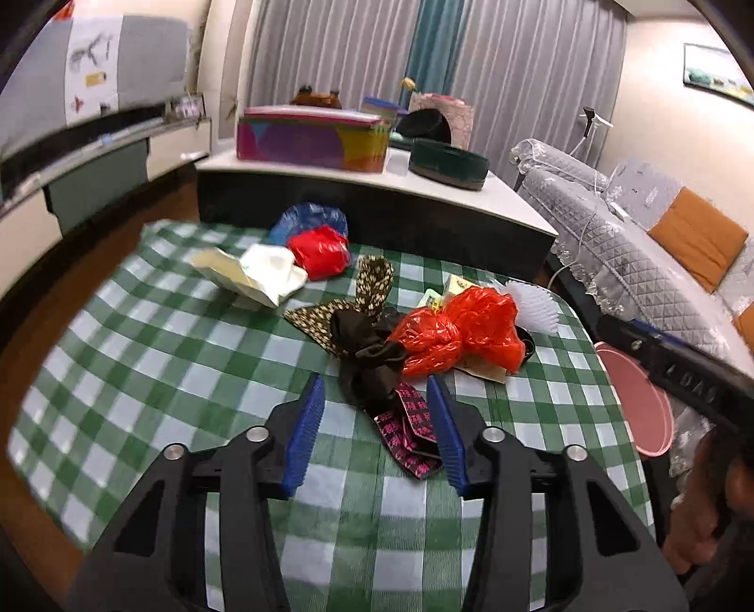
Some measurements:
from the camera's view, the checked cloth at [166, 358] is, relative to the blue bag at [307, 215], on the left.
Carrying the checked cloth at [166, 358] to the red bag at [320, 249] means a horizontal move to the right in the frame.
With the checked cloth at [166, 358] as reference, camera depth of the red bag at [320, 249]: farther.
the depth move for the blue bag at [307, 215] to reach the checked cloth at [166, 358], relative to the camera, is closer
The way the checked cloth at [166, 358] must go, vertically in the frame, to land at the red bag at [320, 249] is up.
